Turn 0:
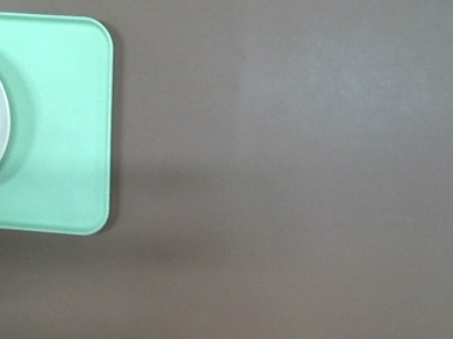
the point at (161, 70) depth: 56cm.
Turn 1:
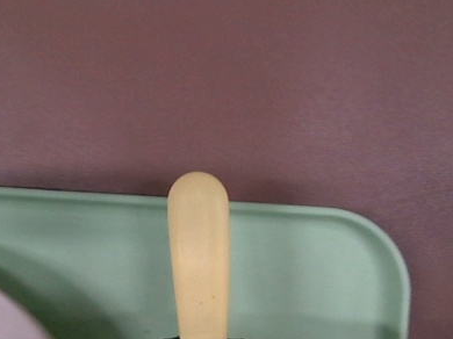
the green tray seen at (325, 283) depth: 19cm.
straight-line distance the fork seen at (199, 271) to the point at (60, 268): 8cm.
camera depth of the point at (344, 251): 19cm.
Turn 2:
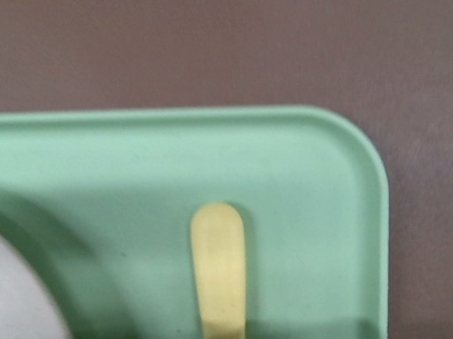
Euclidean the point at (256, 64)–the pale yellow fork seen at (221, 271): 9cm.
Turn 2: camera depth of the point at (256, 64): 19cm.
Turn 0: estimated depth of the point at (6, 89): 57cm.
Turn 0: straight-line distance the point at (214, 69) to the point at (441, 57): 27cm.
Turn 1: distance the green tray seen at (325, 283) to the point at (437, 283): 5cm.
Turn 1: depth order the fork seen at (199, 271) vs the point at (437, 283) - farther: The point at (437, 283).
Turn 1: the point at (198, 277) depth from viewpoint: 15cm.
